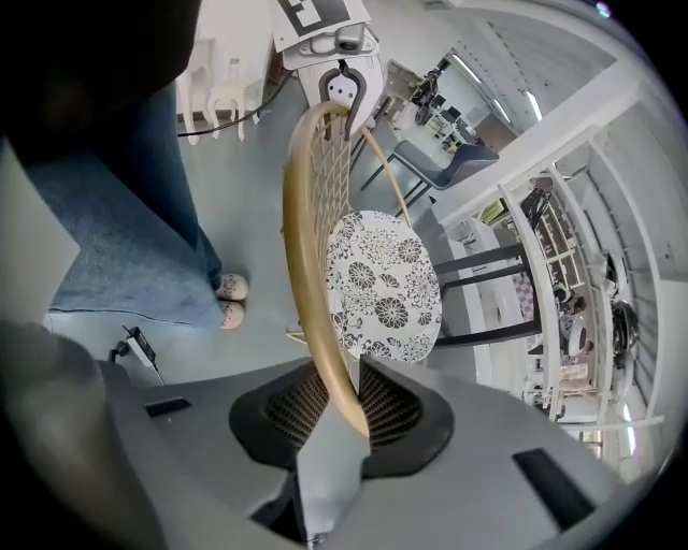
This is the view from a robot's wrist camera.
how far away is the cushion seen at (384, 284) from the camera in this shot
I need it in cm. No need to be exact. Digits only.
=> 42
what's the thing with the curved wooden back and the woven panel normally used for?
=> sitting on
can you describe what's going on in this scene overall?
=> a gripper in the foreground is closed around the curved wooden rim of a chair with a patterned seat, and another gripper device is at the rim's far end. someone in wide blue jeans and pale pink shoes stands to the left on a grey floor. behind them is a bright white room with a dark blue-grey chair and cluttered shelves.
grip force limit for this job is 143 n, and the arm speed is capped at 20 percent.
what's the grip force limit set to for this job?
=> the grip force limit is 143 n.
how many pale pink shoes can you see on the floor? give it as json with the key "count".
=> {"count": 2}
